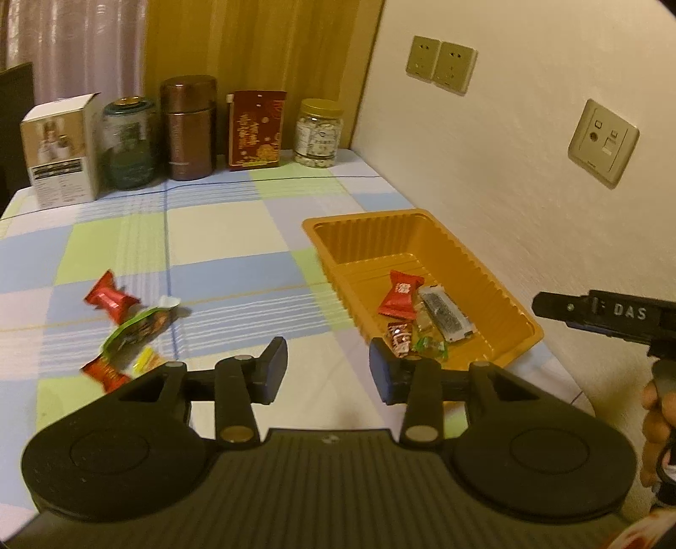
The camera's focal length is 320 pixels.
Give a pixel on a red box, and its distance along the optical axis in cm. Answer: (256, 129), 56 centimetres
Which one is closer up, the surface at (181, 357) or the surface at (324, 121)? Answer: The surface at (181, 357), I think.
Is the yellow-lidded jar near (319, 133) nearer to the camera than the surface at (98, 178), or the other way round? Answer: The surface at (98, 178), I think.
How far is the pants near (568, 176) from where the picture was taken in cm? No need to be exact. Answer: I don't see any pants in this image.
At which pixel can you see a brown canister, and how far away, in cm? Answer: (188, 127), 49 centimetres
